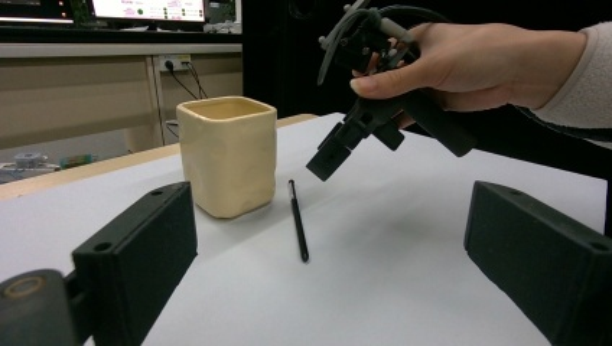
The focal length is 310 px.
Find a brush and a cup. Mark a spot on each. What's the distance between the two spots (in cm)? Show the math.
Brush: pixel (298, 228), depth ≈ 31.9 cm
Cup: pixel (227, 154), depth ≈ 29.1 cm
Offset across the image ≈ 9.8 cm
Depth offset = 31.9 - 29.1 = 2.8 cm
Total distance = sqrt(offset across the image^2 + depth offset^2) = sqrt(9.8^2 + 2.8^2) = 10.2 cm
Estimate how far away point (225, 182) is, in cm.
30.3
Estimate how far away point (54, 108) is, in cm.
133.7
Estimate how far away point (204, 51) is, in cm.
167.3
